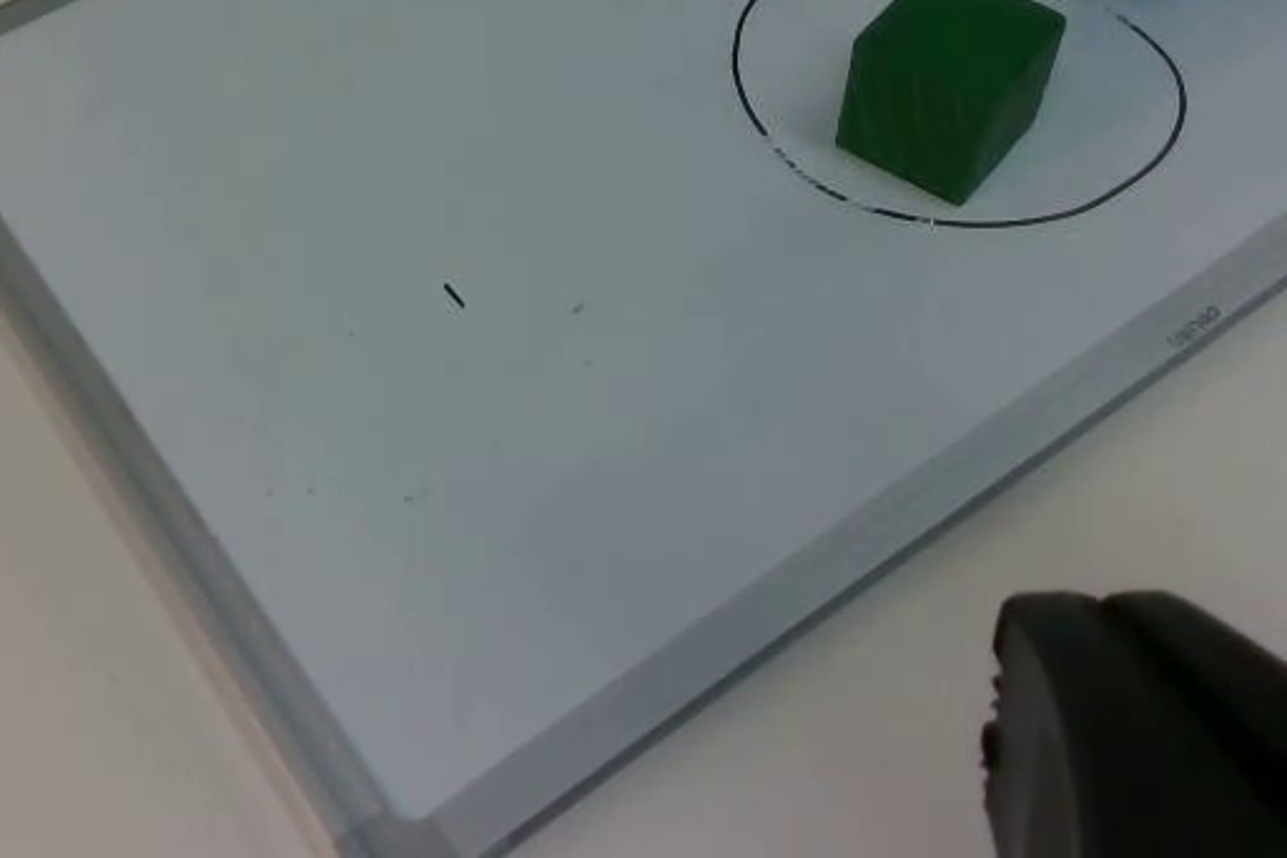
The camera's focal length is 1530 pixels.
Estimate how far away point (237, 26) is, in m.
0.60
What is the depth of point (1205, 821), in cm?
8.5
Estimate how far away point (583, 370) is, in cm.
48.0
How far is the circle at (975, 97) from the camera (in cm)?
54.1
